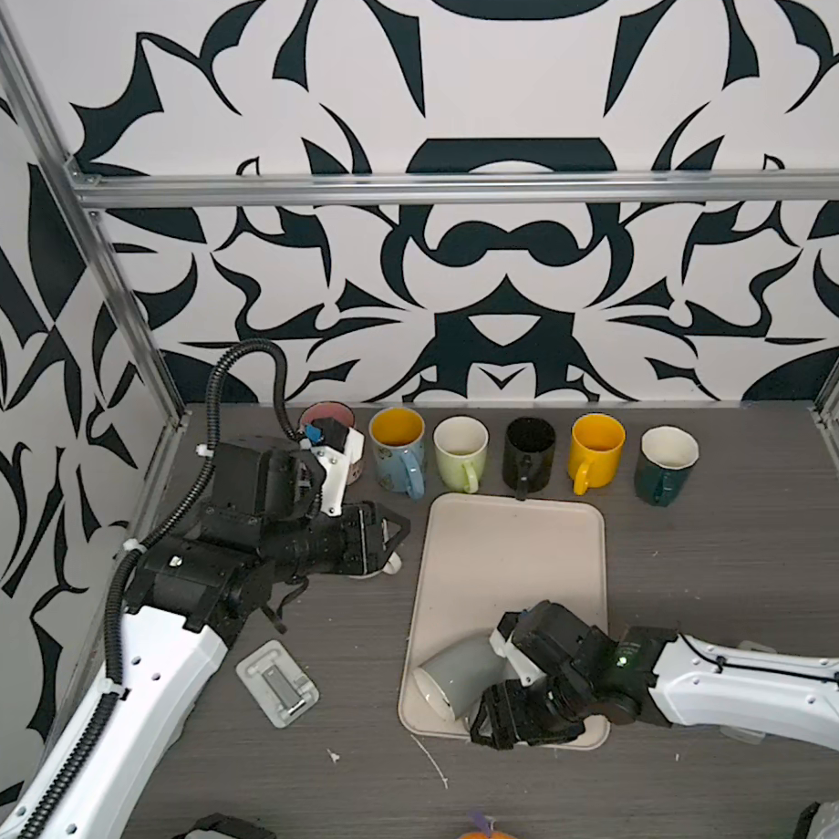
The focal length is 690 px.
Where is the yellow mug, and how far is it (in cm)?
(595, 446), 105.3 cm
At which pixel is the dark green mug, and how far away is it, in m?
(667, 460), 1.055 m
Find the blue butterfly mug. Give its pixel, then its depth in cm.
(398, 441), 103.6 cm
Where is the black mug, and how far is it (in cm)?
(528, 447), 108.8 cm
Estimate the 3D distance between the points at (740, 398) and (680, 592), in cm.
46.4
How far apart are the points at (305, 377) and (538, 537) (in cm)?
51.7
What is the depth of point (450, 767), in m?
0.843
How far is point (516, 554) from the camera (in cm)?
102.8
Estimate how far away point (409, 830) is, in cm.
80.1
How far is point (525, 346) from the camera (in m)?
1.184
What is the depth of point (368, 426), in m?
1.050
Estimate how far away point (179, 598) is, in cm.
48.9
